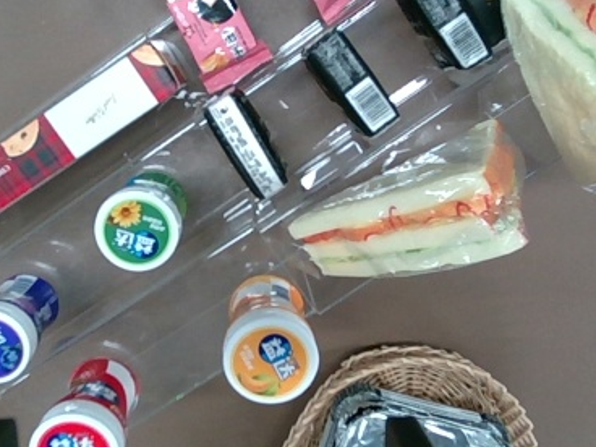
How much distance separates the camera from pixel 85,65? Roughly is fine.
approximately 534 mm
Tell me the distance between pixel 222,67 and the wicker basket seen at 433,391. Roughly is fine.
approximately 357 mm
I want to know how far the wicker basket seen at 433,391 is from the camera. Roughly is fine.
approximately 603 mm
Please determine how far apart pixel 85,65 and pixel 25,191 are. Roughly is fine.
approximately 147 mm
Please determine how far apart pixel 94,212 and pixel 374,290 are. Roughly is fine.
approximately 271 mm
